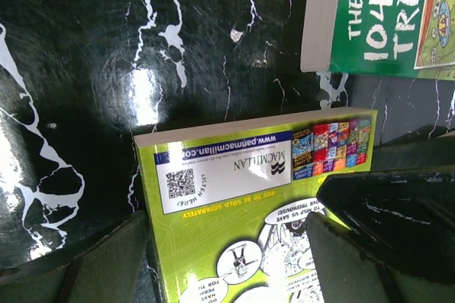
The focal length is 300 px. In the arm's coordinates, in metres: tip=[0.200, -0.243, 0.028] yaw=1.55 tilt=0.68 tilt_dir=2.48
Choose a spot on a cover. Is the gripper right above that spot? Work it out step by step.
Cover: at (410, 36)
Going straight down, the gripper lands at: (228, 219)
Gap right in the image ≈ 0.105 m
Gap up in the image ≈ 0.090 m
Image right, in the arm's axes = (cos(yaw), sin(yaw)) = (cos(1.55), sin(1.55)) = (0.021, 1.000)
Image up, in the arm's axes = (-sin(yaw), cos(yaw)) = (-1.000, 0.021)
Move = gap right × image right + gap up × image up = 0.105 × (0.021, 1.000) + 0.090 × (-1.000, 0.021) = (-0.088, 0.107) m
Target = tip + move = (0.200, -0.243) + (-0.088, 0.107) = (0.112, -0.136) m
Length of the move = √((-0.088)² + 0.107²) = 0.139 m
Lined up (within 0.02 m)? 0.139 ≥ 0.02, so no
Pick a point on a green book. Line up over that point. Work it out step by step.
Green book: at (230, 187)
Going straight down, the gripper lands at: (228, 219)
Gap right in the image ≈ -0.001 m
Gap up in the image ≈ 0.018 m
Image right, in the arm's axes = (cos(yaw), sin(yaw)) = (cos(1.55), sin(1.55)) = (0.021, 1.000)
Image up, in the arm's axes = (-sin(yaw), cos(yaw)) = (-1.000, 0.021)
Move = gap right × image right + gap up × image up = -0.001 × (0.021, 1.000) + 0.018 × (-1.000, 0.021) = (-0.018, -0.001) m
Target = tip + move = (0.200, -0.243) + (-0.018, -0.001) = (0.182, -0.244) m
Length of the move = √((-0.018)² + (-0.001)²) = 0.018 m
Lined up before moving (within 0.02 m)? 0.018 < 0.02, so yes
